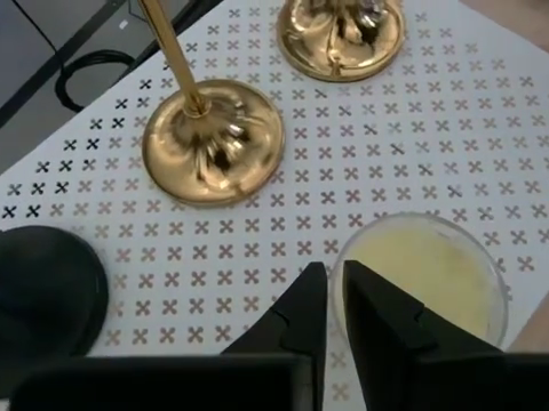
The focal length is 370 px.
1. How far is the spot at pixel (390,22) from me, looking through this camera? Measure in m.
0.186 metres.
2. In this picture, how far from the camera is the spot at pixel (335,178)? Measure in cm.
16.7 centimetres.
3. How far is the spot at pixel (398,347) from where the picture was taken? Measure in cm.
6.1 centimetres.
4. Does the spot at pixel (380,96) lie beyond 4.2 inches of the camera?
Yes.
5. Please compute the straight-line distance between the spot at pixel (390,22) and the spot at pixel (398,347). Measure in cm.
17.6 centimetres.
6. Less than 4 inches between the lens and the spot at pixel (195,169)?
No.
